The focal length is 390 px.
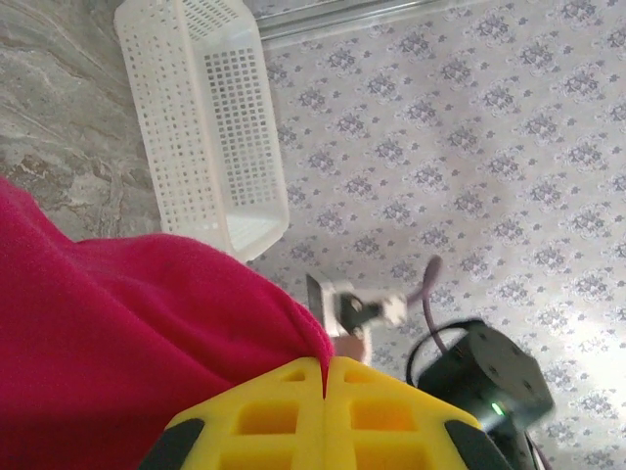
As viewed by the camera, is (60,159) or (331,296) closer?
(331,296)

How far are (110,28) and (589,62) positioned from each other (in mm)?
708

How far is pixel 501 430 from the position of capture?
25.6 centimetres

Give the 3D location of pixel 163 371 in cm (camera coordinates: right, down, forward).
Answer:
(-3.9, 3.4, 9.6)

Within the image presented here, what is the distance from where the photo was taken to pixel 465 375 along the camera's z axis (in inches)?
9.42

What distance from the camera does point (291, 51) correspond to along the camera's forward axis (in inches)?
27.89

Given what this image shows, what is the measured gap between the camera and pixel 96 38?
16.00 inches

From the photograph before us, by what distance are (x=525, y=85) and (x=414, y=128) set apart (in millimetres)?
195

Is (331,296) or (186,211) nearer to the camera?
(331,296)

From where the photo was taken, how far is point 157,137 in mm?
444

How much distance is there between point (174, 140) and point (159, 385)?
15.14 inches

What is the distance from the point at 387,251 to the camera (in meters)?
0.74

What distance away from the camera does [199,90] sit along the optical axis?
395 millimetres

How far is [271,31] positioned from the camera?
689mm

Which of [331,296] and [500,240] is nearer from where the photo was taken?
[331,296]

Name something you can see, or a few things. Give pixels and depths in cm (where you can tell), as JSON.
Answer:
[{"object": "basket", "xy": [210, 117]}, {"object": "red cloth", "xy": [128, 334], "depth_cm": 9.7}]

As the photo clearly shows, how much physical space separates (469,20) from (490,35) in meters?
0.04

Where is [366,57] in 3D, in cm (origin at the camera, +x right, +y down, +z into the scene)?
(8.7, -31.9, 68.5)
